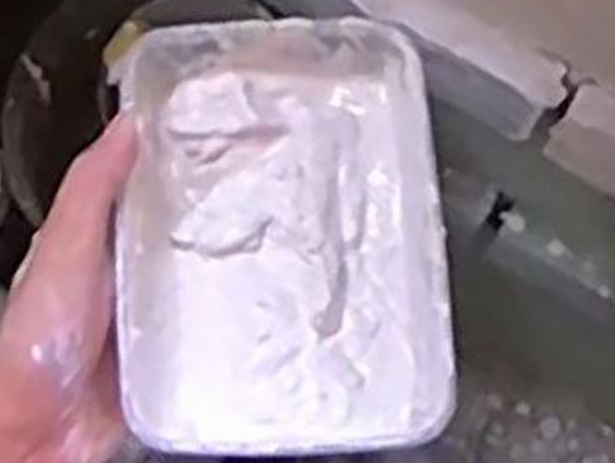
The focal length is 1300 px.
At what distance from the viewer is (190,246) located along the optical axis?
0.496 meters

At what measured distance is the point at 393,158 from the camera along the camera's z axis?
506mm

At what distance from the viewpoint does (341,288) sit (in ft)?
1.577

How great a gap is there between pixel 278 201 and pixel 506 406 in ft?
3.661

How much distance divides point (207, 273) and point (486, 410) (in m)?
1.114

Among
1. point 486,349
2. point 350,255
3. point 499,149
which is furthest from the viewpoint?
point 486,349

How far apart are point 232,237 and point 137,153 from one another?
0.050 metres

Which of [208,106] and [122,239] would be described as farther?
[208,106]

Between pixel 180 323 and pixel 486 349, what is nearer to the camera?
pixel 180 323

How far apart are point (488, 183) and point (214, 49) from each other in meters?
0.629

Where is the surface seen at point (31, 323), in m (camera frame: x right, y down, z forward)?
(-0.094, 0.031, 0.439)

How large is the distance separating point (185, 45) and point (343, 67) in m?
0.064

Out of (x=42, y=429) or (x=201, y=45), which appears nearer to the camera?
(x=42, y=429)

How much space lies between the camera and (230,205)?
0.499 metres

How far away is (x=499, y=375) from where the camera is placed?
1.561 meters

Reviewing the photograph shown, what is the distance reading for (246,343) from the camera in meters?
0.473

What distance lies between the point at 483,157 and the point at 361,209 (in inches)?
24.35

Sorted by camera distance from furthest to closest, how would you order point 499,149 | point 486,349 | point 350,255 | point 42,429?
point 486,349, point 499,149, point 350,255, point 42,429

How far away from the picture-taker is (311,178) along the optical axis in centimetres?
49.6

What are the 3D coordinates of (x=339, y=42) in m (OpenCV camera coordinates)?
(0.012, -0.073, 0.505)

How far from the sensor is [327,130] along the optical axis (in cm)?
51.2

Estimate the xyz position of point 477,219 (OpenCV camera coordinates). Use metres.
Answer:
(0.146, -0.010, 1.120)

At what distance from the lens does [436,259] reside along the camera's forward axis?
46.4cm
